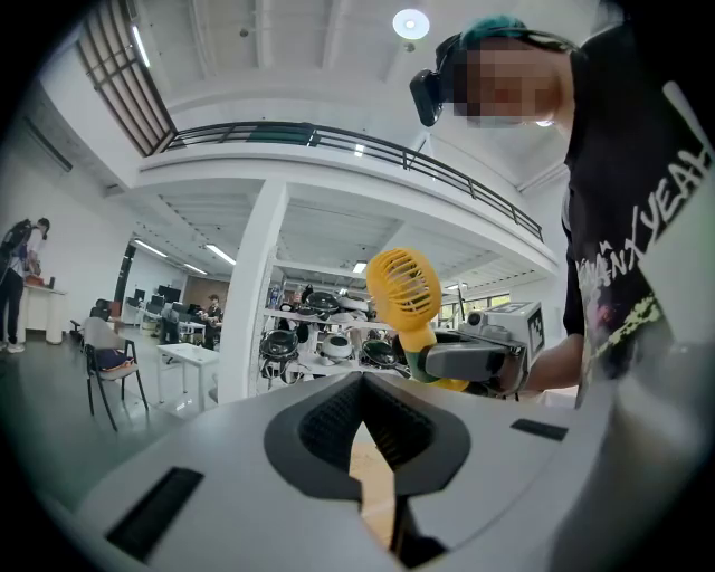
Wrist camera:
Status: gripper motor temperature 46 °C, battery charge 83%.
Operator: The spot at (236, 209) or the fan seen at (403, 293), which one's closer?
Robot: Pretty sure it's the fan seen at (403, 293).
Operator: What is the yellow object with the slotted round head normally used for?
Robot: Blowing air to cool someone
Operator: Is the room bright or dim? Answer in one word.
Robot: Bright
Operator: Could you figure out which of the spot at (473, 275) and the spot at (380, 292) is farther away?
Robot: My answer is the spot at (473, 275).
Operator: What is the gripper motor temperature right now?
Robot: 46 °C
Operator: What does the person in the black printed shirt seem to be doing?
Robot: Handling a yellow fan with a gripper
